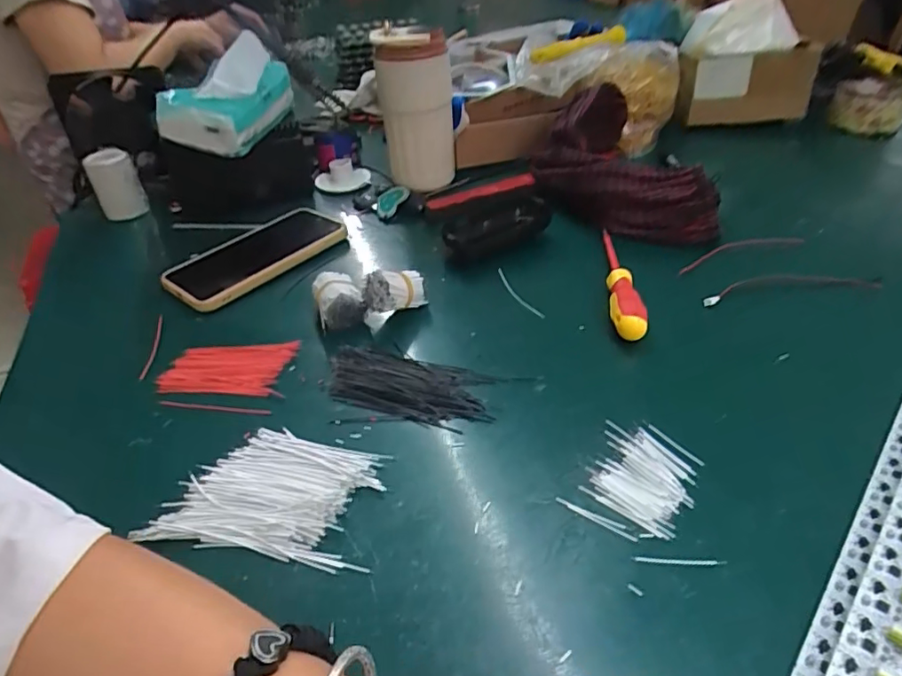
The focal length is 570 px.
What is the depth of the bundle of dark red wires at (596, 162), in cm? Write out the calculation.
Edge pixels: (566, 106), (710, 243)
Real span across the line of sight ≈ 20.7 cm
Apparent span = √((710 - 566)² + (243 - 106)²) = 199 px
Depth = focal length × real span / apparent span = 570 × 20.7 / 199 = 59.3 cm
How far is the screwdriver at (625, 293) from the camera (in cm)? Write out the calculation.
Edge pixels: (602, 231), (646, 334)
Real span across the line of sight ≈ 9.6 cm
Apparent span = √((646 - 602)² + (334 - 231)²) = 112 px
Depth = focal length × real span / apparent span = 570 × 9.6 / 112 = 48.9 cm
